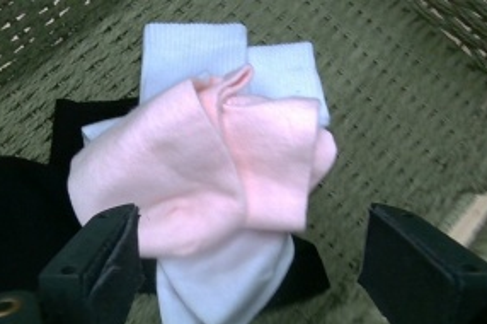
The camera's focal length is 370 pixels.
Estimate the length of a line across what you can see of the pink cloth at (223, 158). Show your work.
Real size ≈ 14.1 cm
Edges: (70, 192), (332, 135)
Apparent size = √((332 - 70)² + (192 - 135)²) = 268 px
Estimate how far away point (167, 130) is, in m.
0.169
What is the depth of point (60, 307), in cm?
6.7
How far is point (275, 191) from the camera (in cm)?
18.5
